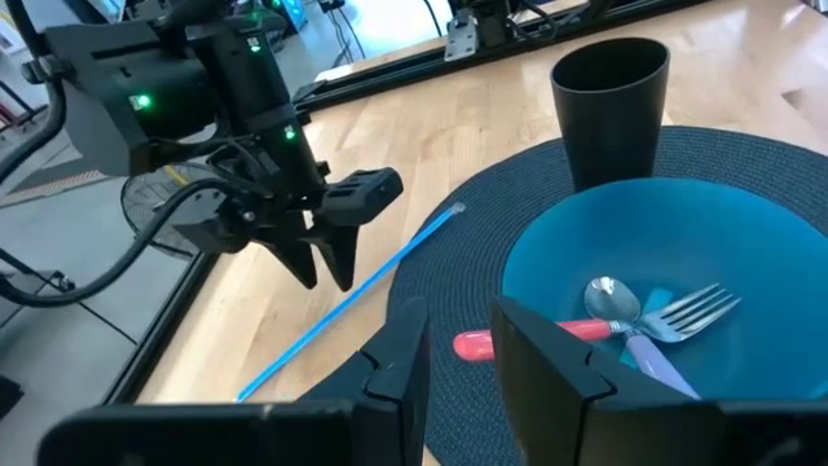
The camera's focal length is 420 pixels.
Counting only the direction the gripper points, the red-handled spoon @ (594, 330) is ahead of the jaw tips by 11.6 cm.
To line the gripper up with the red-handled spoon @ (594, 330), it needs to move 9.4 cm to the right.
To reach the fork @ (686, 311), the hand has to go right.
